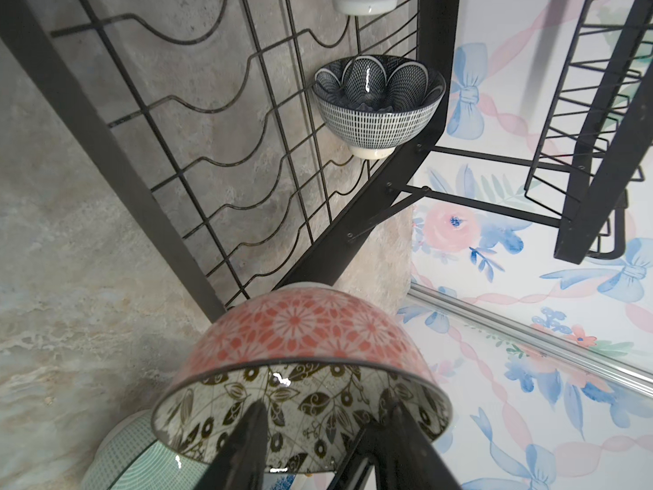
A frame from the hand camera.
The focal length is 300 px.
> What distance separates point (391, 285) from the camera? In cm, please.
67.0 cm
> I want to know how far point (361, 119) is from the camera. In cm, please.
22.5 cm
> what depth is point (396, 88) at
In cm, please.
28.2 cm
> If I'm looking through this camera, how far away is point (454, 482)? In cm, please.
6.3 cm
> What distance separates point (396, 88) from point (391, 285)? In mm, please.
455 mm
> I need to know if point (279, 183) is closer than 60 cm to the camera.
yes
